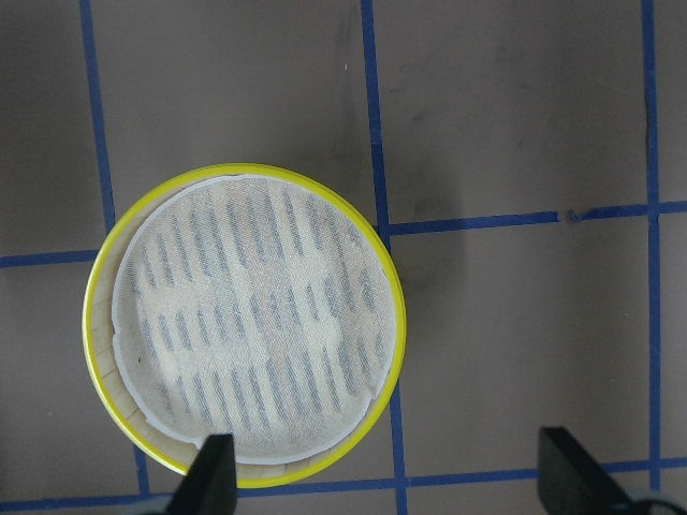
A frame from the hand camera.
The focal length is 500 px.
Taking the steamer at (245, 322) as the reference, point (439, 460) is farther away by 8.2 cm.
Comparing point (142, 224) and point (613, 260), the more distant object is point (613, 260).
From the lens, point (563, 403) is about 46.0 cm away.
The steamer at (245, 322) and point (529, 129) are 29.2 cm apart.
